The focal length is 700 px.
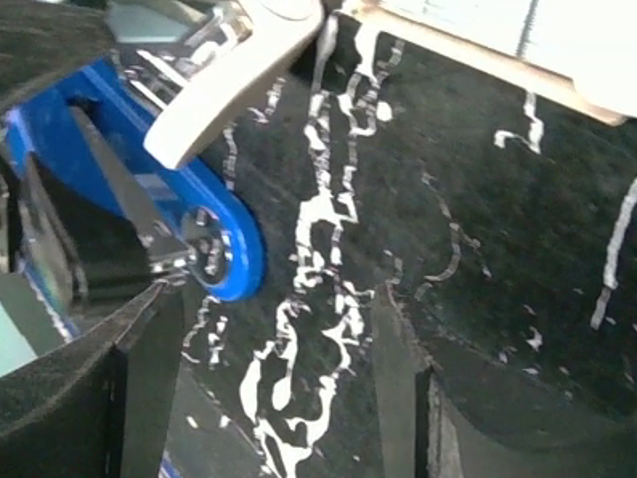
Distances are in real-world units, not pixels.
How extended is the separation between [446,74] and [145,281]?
10.8cm

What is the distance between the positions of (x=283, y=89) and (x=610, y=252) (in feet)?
0.34

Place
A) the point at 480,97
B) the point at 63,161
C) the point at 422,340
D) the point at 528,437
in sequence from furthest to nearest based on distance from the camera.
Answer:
1. the point at 63,161
2. the point at 480,97
3. the point at 422,340
4. the point at 528,437

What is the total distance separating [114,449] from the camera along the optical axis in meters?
0.10

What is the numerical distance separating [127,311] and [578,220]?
0.300 feet

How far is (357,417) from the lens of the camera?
21.3cm

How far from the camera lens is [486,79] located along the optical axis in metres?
0.15

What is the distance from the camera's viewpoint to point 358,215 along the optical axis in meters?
0.19

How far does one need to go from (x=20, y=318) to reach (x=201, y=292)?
0.24 metres

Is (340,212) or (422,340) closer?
(422,340)

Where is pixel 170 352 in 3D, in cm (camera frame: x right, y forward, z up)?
(-3.0, 14.0, -2.3)

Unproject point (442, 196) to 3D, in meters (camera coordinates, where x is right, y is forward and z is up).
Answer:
(0.030, 0.169, 0.010)

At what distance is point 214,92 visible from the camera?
15.2cm

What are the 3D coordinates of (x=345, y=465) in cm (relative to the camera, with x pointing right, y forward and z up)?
(0.8, 22.3, -7.2)

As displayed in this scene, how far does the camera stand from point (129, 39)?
0.17 meters

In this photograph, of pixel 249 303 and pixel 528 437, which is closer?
pixel 528 437

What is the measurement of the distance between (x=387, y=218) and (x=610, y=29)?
0.253 feet

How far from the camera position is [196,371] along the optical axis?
28.3 centimetres

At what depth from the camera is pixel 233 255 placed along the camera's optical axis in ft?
0.75

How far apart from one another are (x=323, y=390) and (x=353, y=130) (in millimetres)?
86

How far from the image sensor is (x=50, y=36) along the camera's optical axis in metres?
0.15

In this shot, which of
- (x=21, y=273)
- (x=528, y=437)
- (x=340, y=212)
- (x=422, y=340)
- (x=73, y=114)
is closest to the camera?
(x=528, y=437)

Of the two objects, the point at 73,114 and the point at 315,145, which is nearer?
the point at 315,145
